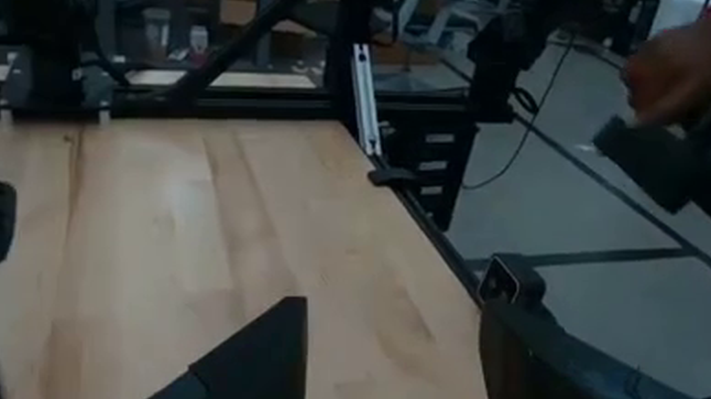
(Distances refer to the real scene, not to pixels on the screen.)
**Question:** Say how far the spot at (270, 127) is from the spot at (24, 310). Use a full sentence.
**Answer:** The straight-line distance between the spot at (270, 127) and the spot at (24, 310) is 0.44 meters.

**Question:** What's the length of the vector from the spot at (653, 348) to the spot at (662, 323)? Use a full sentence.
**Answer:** The Euclidean distance from the spot at (653, 348) to the spot at (662, 323) measures 0.18 meters.

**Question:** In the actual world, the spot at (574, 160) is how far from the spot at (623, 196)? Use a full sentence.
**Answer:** The spot at (574, 160) and the spot at (623, 196) are 0.41 meters apart.

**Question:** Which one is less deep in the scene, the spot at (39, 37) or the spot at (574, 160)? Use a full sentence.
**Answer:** Comparing how far the spot at (39, 37) and the spot at (574, 160) are from the camera, the nearer is the spot at (39, 37).

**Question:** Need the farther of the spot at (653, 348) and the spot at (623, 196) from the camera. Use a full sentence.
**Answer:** From the camera's viewpoint, the farther of the spot at (653, 348) and the spot at (623, 196) is the spot at (623, 196).

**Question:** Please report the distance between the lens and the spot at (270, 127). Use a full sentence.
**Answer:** In this image, the depth of the spot at (270, 127) is roughly 0.81 meters.

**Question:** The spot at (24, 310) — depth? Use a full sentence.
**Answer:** From the look of it, the spot at (24, 310) is 0.44 meters from the camera.

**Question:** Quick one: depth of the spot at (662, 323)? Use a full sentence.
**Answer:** The distance from the camera to the spot at (662, 323) is 2.10 meters.

